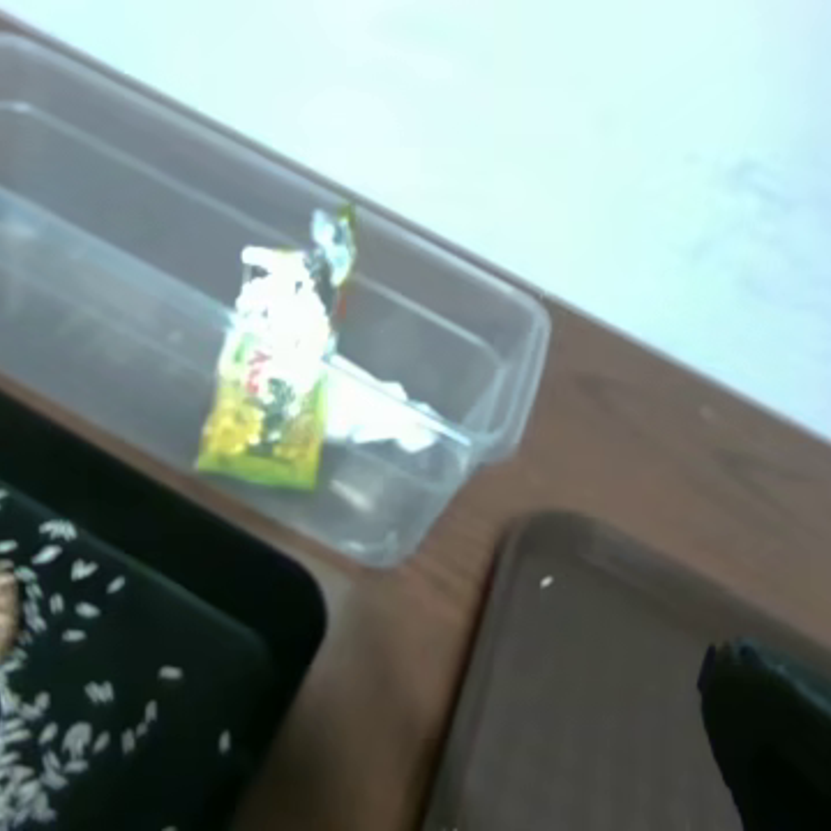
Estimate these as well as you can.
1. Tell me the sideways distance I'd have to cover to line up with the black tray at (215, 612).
left 5.4 cm
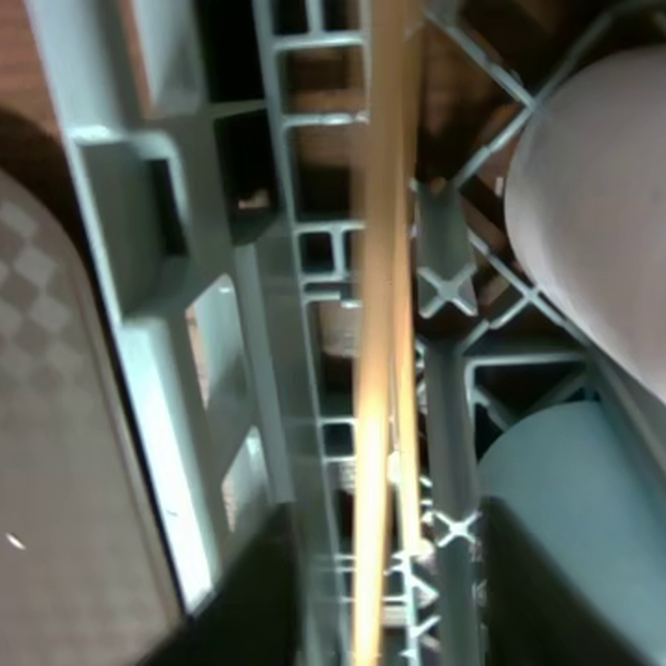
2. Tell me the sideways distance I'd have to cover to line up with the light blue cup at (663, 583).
right 5.9 cm
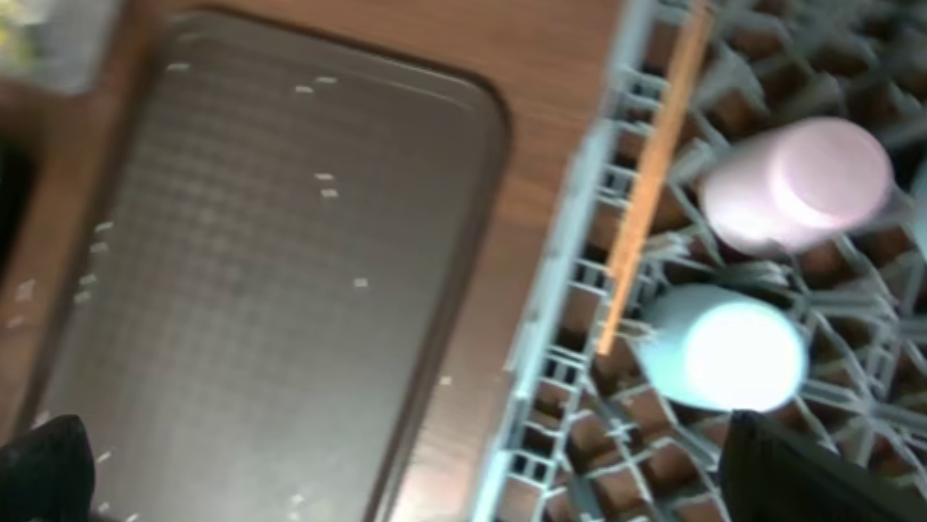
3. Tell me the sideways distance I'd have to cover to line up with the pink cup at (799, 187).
right 19.5 cm
